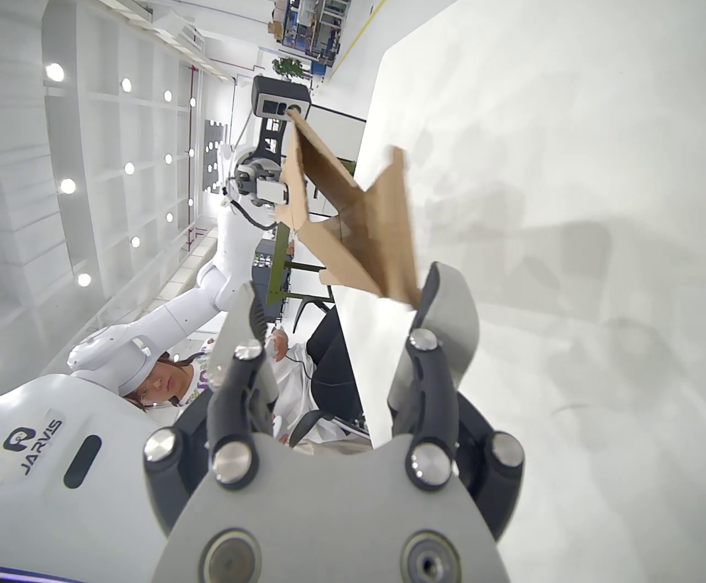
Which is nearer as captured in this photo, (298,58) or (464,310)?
(464,310)

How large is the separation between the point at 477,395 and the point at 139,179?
6801 mm

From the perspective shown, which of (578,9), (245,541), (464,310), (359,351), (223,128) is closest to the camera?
(245,541)

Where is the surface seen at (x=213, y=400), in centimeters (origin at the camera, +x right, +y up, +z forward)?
(-3.7, -3.4, 7.1)

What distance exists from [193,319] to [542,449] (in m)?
0.634

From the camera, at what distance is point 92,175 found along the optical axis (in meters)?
4.033

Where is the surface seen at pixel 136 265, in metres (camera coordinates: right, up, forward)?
(-4.492, 0.242, 5.440)

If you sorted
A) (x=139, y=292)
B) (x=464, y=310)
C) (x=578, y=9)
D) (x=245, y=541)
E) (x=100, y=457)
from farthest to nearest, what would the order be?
(x=139, y=292) → (x=100, y=457) → (x=578, y=9) → (x=464, y=310) → (x=245, y=541)

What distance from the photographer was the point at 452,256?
270 millimetres

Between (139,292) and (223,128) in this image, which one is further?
(223,128)

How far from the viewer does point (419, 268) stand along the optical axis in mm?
330

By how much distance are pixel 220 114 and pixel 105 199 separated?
3267 millimetres

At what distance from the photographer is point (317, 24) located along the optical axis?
3.668 m

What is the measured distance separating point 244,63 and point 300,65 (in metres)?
2.088

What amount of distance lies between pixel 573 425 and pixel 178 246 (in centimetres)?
762.8

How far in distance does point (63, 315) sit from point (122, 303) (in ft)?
3.913

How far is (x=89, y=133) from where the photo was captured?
383.7 cm

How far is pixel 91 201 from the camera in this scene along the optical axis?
4.086 m

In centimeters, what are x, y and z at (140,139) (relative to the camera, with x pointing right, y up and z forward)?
(-401.3, 267.8, 488.3)

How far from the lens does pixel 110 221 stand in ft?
14.929

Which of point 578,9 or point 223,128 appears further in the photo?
point 223,128

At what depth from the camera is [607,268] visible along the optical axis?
5.22 inches

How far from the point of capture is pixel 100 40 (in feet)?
11.717
